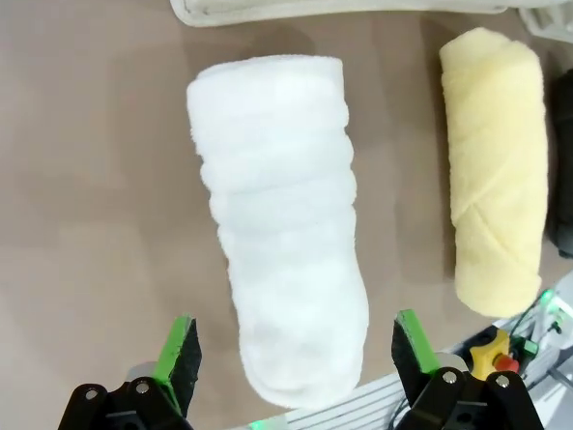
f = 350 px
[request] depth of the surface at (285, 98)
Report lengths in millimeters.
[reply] Approximately 155 mm.
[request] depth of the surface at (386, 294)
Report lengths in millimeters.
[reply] Approximately 284 mm.
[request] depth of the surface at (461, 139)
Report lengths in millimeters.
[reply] Approximately 226 mm.
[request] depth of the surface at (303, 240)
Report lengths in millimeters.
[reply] Approximately 175 mm.
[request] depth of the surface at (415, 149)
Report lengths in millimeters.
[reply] Approximately 253 mm.
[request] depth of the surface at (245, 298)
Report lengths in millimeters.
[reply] Approximately 189 mm.
